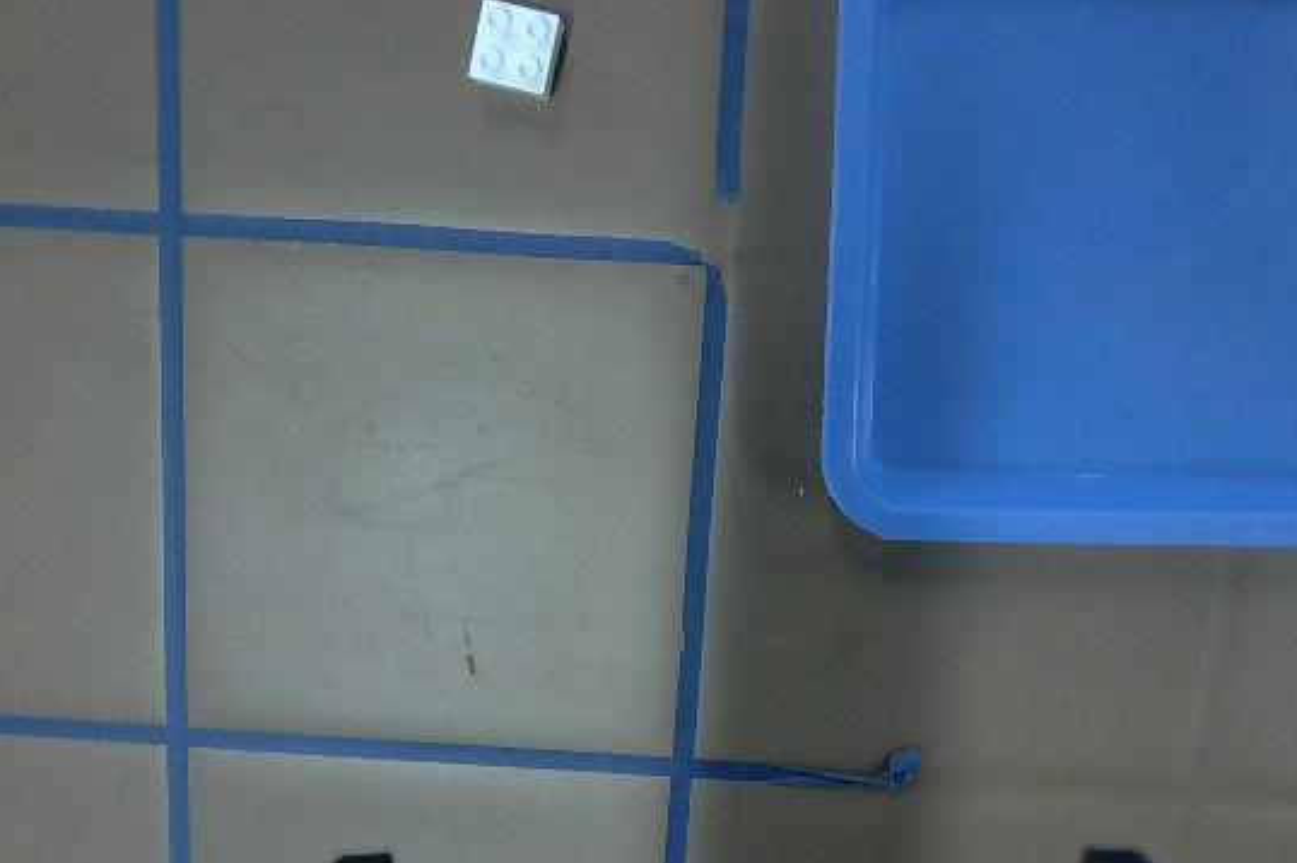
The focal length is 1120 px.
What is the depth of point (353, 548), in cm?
51.2
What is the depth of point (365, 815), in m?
0.537
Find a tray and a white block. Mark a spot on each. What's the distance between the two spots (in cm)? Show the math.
Tray: at (1124, 295), depth ≈ 48.4 cm
White block: at (514, 59), depth ≈ 46.2 cm
Gap across the image ≈ 27.9 cm
Depth gap = 48.4 − 46.2 = 2.2 cm
Distance = √(gap across the image² + depth gap²) = √(27.9² + 2.2²) = 28.0 cm
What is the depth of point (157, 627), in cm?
52.1
